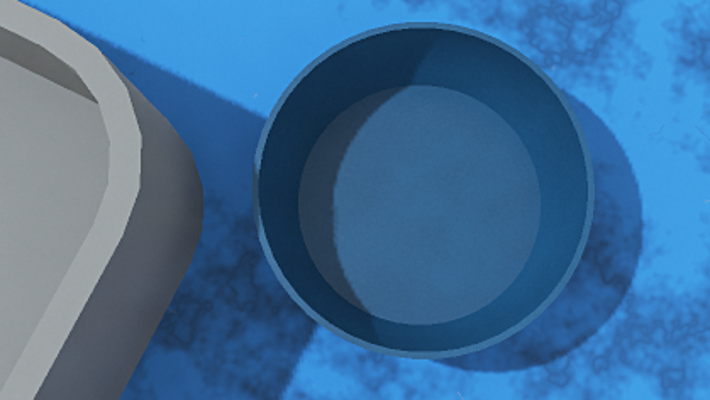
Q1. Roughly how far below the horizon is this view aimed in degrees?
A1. 80 degrees

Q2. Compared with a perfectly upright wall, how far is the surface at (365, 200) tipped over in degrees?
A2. 90 degrees

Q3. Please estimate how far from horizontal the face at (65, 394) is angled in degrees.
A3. 90 degrees

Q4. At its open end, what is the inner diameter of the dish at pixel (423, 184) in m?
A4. 0.088 metres

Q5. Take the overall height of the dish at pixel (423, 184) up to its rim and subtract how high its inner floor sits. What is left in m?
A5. 0.028 metres

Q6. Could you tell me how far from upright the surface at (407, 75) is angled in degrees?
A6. 26 degrees

